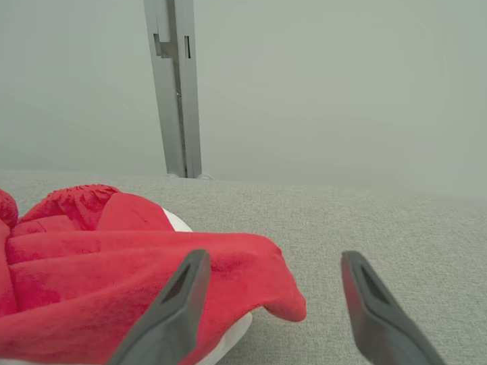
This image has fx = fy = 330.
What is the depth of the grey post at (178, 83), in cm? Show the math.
Actual size ≈ 8.0 cm
Opposite edges: (154, 85), (196, 83)
Size in the image = √((196 - 154)² + (85 - 83)²) = 42 px
Distance = focal length × actual size / size in the image = 330 × 8.0 / 42 = 62.9 cm
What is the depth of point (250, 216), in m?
0.336
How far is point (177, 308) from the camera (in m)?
0.082
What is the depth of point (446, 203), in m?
0.403
